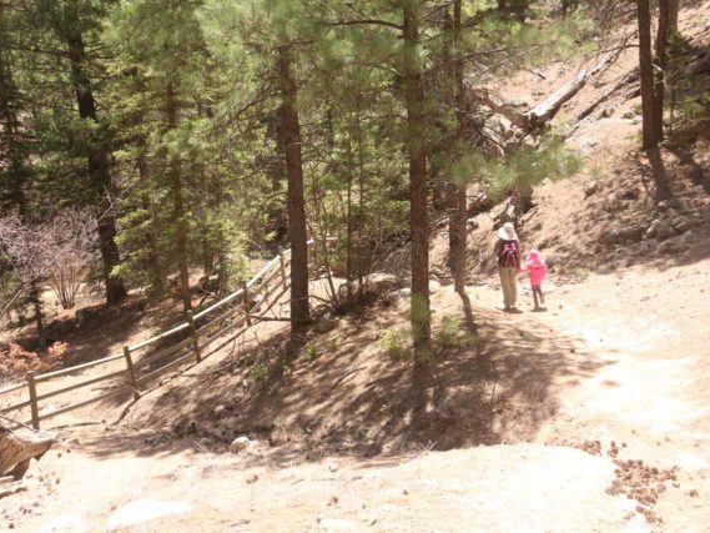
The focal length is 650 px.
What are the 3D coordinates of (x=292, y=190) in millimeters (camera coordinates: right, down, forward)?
(-1127, -1376, 11760)

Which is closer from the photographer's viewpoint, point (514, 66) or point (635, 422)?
point (635, 422)

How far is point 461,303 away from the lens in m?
11.4

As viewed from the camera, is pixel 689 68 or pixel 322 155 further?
pixel 689 68

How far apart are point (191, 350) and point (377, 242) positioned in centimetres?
575

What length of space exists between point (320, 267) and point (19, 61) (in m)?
14.2

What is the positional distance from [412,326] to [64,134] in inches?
555

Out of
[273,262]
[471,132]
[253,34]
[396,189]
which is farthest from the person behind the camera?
[273,262]

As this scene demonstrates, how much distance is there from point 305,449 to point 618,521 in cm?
486

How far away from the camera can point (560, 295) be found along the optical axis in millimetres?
12754

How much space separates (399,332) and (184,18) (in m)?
6.02

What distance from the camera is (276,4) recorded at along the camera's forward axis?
295 inches

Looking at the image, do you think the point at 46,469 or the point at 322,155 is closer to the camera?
the point at 46,469

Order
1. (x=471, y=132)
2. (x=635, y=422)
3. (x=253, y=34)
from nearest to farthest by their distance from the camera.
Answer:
(x=635, y=422), (x=253, y=34), (x=471, y=132)

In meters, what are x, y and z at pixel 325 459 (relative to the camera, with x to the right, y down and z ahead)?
(-0.37, 2.37, 7.95)

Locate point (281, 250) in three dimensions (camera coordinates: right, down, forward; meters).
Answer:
(-1.82, -0.40, 16.09)

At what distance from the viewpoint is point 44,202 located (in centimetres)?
1914

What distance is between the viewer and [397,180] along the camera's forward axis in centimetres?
1252

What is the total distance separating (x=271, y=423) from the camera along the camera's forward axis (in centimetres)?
981

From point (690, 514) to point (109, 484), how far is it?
21.1 ft

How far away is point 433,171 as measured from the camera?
13416 millimetres

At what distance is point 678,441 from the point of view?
19.4 ft

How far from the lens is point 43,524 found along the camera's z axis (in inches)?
267
